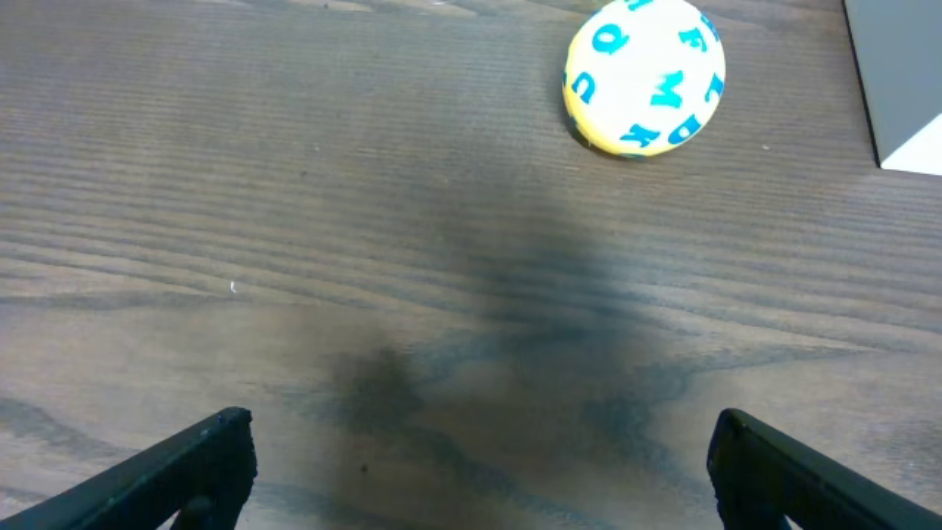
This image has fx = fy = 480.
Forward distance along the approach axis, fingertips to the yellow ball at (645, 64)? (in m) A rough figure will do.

Around 0.12 metres.

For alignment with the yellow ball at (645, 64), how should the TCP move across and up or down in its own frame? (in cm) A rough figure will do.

6 centimetres to the right, 6 centimetres up.

